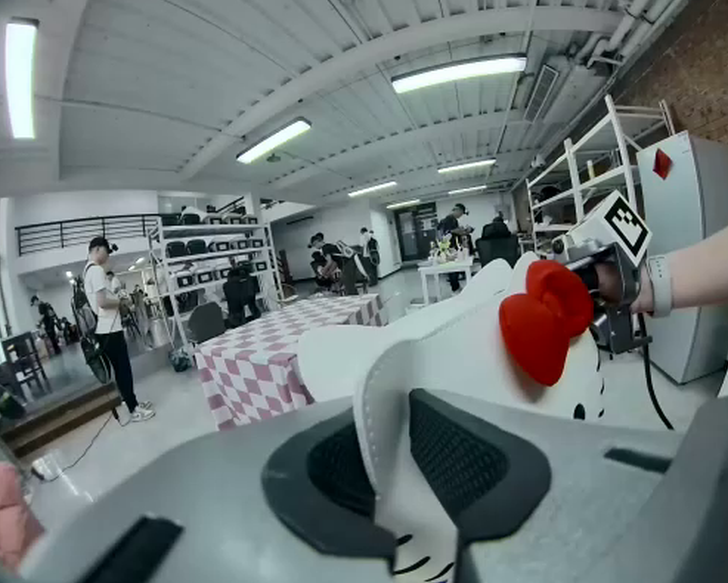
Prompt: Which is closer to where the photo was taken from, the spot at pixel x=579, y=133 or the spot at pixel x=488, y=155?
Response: The spot at pixel x=579, y=133

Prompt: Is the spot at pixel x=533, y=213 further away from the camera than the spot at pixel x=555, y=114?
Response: Yes

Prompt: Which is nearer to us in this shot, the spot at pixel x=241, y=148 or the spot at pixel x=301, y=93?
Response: The spot at pixel x=301, y=93

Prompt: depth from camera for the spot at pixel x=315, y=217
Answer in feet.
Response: 18.6ft

